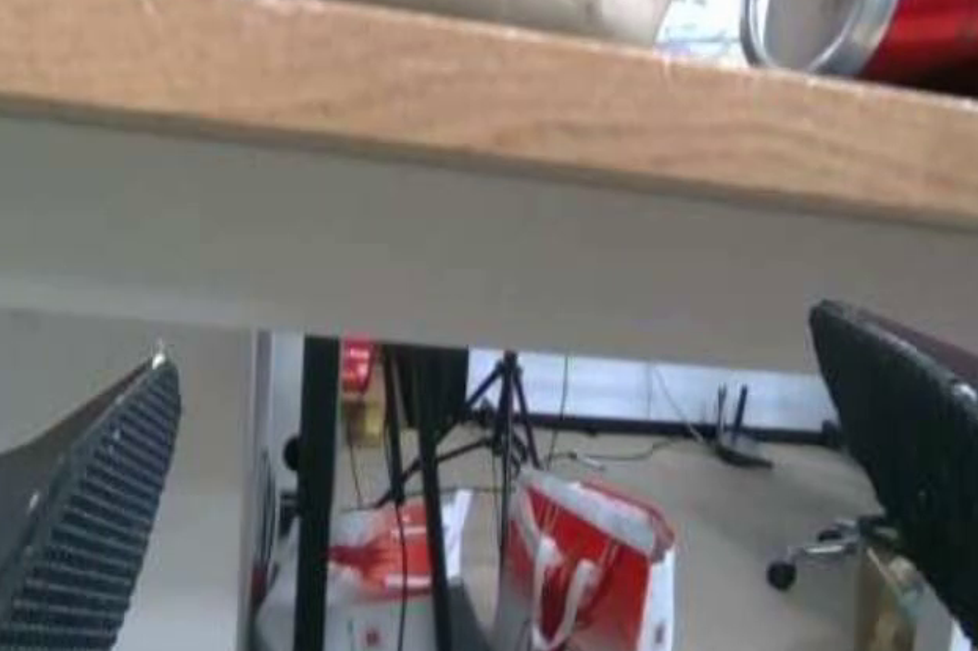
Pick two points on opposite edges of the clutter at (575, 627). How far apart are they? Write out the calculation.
True span ≈ 31.2 cm
Opposite edges: (496, 624), (675, 631)
Span in pixels = √((675 - 496)² + (631 - 624)²) = 179 px
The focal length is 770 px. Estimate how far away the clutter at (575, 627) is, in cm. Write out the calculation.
Distance = focal length × true span / span in pixels = 770 × 31.2 / 179 = 134.2 cm
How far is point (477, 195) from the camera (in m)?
0.246
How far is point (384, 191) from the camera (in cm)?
24.5
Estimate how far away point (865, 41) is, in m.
0.207
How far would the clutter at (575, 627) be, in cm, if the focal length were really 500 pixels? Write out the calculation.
Distance = focal length × true span / span in pixels = 500 × 31.2 / 179 = 87.2 cm
